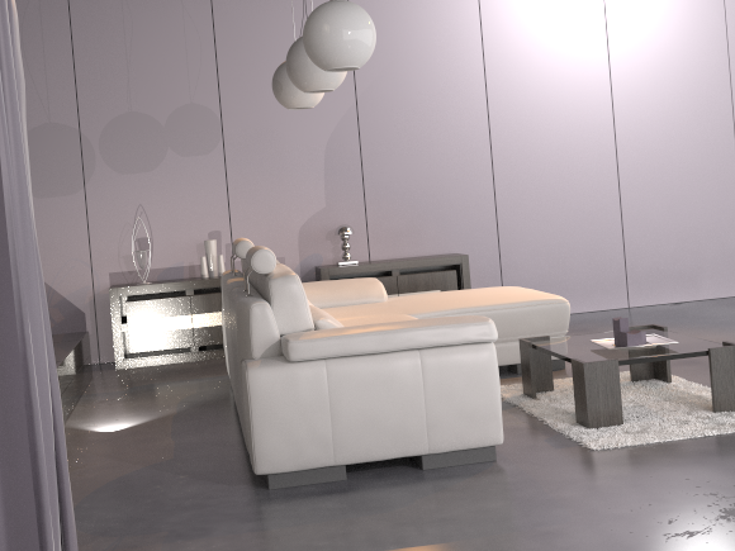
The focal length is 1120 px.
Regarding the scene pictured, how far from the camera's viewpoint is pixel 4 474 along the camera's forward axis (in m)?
2.45

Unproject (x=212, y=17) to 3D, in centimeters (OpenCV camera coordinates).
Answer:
(-113, -188, 811)

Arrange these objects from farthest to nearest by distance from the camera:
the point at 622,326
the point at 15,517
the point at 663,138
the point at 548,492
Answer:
1. the point at 663,138
2. the point at 622,326
3. the point at 548,492
4. the point at 15,517

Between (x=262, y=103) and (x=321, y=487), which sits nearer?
(x=321, y=487)

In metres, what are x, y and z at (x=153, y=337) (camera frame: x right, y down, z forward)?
(-1.45, 0.42, 7.73)

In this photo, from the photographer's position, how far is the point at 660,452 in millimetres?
4122

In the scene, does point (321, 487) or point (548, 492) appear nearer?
point (548, 492)

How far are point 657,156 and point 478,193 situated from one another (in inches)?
57.8

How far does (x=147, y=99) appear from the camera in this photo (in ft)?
26.4

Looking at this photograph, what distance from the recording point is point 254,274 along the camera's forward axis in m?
5.19

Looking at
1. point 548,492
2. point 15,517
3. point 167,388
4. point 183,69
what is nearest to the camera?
point 15,517

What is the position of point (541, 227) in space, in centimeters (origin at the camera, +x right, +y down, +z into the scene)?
(133, -37, 855)

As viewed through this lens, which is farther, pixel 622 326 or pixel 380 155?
pixel 380 155

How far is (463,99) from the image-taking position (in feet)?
27.6

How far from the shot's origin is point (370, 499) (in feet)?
12.6

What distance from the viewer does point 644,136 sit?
865cm

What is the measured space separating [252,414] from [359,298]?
8.37 feet

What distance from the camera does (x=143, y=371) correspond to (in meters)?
7.50

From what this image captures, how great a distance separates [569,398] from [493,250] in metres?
3.37

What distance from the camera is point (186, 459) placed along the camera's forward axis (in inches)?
186

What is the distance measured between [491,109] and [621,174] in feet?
3.79

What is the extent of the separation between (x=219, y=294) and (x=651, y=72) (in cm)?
375

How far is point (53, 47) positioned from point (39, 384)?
5.83m
